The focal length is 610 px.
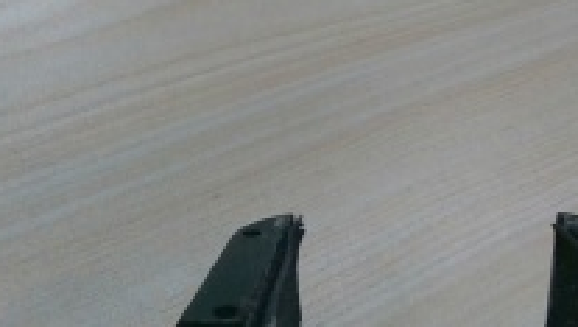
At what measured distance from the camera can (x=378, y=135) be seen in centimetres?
17.8

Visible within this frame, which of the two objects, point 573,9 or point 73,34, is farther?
point 573,9

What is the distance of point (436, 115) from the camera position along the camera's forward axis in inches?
7.25

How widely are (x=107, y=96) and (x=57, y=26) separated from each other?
0.028 meters

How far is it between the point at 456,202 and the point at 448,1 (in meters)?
0.082

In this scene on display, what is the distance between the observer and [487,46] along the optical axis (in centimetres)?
20.3

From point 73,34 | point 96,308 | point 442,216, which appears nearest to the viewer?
point 96,308

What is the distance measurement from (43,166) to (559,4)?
182 mm

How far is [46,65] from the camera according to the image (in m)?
0.178

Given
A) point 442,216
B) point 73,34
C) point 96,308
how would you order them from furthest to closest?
point 73,34 > point 442,216 > point 96,308

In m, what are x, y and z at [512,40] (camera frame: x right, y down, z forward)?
(0.078, -0.043, 0.206)

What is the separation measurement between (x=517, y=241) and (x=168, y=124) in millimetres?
102

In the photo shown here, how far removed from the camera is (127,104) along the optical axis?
0.174 meters

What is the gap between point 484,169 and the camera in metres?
0.175

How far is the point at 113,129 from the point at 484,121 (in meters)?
0.108

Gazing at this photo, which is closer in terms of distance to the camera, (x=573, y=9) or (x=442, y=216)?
(x=442, y=216)

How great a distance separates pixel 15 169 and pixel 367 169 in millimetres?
89

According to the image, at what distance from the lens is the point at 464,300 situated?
152mm

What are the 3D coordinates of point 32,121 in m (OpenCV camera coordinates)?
(-0.065, -0.010, 0.168)

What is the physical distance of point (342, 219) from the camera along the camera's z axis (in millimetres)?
161

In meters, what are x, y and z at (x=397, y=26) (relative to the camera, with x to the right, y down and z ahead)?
(0.037, -0.045, 0.203)

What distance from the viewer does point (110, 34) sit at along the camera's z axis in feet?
0.612

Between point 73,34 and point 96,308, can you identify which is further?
point 73,34
